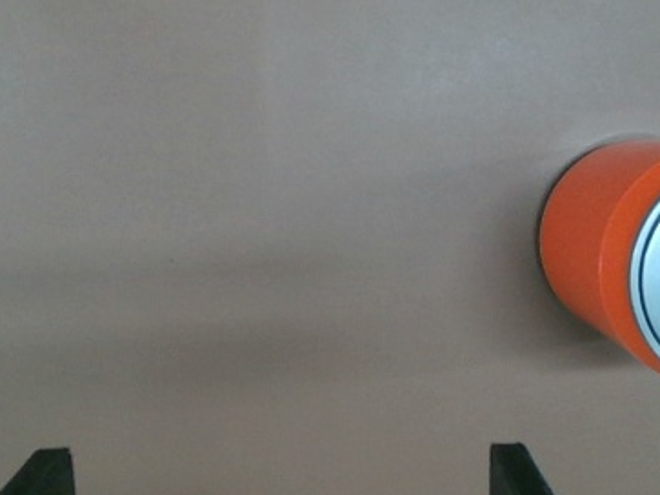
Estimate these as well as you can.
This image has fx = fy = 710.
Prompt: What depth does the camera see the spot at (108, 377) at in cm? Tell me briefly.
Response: Looks like 70.7 centimetres.

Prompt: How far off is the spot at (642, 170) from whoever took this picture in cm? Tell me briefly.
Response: I'd estimate 50.1 centimetres.

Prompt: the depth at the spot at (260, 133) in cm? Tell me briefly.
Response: I'd say 66.3 centimetres.

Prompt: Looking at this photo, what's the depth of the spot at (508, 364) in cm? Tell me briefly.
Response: That's 68.9 centimetres.

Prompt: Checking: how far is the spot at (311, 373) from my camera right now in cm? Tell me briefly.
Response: Maybe 69.9 centimetres.

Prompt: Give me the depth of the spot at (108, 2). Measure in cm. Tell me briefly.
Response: 64.9 centimetres from the camera.

